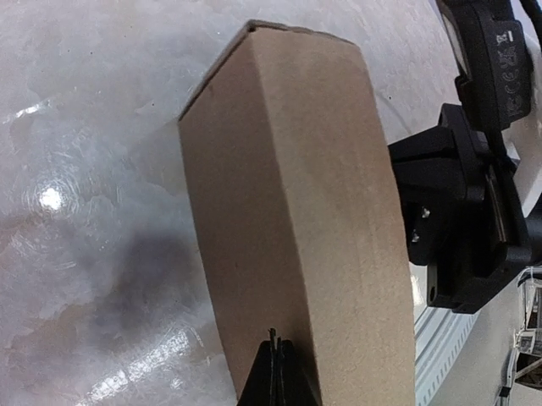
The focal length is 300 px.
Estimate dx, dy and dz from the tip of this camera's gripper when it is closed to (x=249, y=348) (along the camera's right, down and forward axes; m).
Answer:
(-0.012, 0.017, 0.033)

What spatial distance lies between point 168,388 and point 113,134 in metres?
0.142

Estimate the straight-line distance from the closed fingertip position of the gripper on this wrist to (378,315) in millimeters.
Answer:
39

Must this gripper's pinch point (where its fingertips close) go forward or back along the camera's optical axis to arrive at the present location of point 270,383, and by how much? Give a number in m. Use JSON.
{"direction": "back", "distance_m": 0.027}

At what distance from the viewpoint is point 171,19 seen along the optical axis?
162 mm

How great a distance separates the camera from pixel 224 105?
110 millimetres

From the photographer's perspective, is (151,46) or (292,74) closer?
(292,74)

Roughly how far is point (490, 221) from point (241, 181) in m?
0.106

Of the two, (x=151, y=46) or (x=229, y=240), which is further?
(x=151, y=46)

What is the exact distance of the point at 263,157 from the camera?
3.67 inches

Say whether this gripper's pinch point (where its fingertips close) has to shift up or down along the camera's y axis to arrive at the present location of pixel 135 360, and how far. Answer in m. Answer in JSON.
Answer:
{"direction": "down", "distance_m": 0.032}

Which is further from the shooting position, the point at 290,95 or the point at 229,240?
the point at 229,240

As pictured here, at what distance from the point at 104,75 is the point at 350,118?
133 millimetres

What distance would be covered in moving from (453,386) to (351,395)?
1.222 ft

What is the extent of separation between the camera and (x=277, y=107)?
8.9 cm

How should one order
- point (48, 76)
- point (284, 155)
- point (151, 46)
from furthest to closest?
point (151, 46)
point (48, 76)
point (284, 155)

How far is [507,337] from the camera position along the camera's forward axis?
0.491 meters

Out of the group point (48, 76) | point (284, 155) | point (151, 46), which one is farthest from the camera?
point (151, 46)

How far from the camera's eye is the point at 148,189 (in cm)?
14.8

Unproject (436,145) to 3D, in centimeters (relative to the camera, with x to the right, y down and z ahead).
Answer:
(8.0, -2.9, 12.9)

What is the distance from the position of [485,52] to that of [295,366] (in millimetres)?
111

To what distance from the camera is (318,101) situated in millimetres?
95

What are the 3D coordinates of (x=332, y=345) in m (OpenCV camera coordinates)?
(0.020, 0.046, 0.089)

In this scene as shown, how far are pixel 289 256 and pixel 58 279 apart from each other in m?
0.114

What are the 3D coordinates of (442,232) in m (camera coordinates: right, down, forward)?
(0.083, 0.014, 0.128)

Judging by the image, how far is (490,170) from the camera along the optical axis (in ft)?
0.366

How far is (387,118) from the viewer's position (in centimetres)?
27.1
